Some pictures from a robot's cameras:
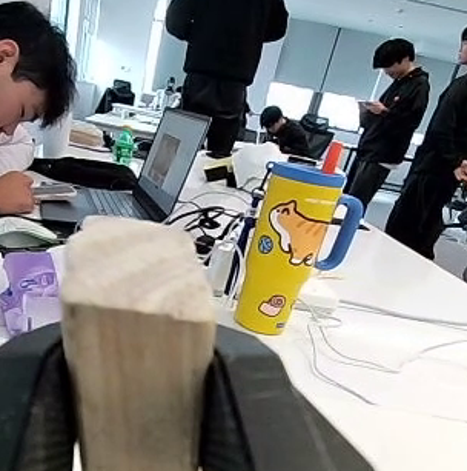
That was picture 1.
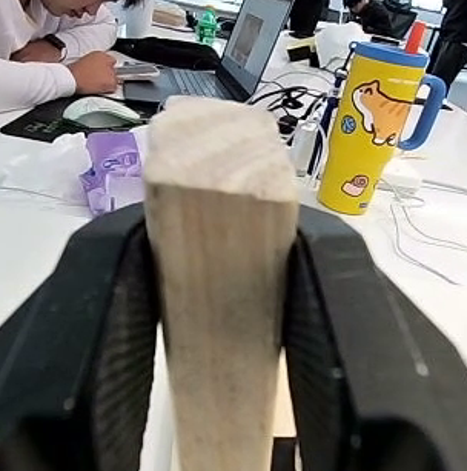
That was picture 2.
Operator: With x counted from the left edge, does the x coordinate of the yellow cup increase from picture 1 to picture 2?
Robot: yes
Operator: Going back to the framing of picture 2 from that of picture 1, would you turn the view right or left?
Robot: left
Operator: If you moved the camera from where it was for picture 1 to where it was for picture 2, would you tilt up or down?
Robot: down
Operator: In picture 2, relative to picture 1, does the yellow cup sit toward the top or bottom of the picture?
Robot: top
